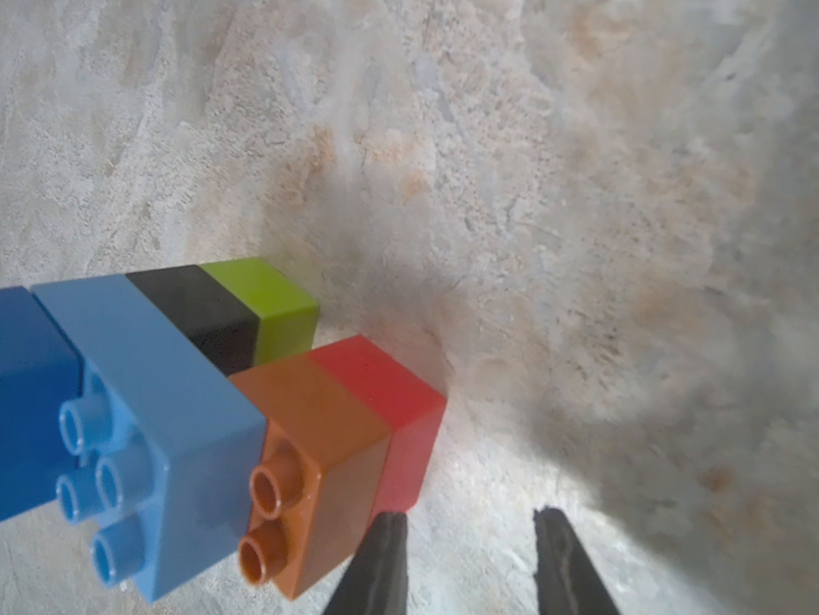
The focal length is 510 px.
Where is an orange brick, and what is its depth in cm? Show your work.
Location: (324, 451)
Endpoints: (251, 479), (381, 473)
Span in pixels = √((381 - 251)² + (479 - 473)²) = 130 px
Actual span ≈ 2.5 cm
Distance from the camera = focal length × actual span / span in pixels = 510 × 2.5 / 130 = 9.8 cm
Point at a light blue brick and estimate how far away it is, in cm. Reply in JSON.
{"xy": [163, 429], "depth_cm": 9.1}
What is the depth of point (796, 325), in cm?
8.3
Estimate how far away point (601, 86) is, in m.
0.098
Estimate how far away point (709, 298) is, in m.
0.090
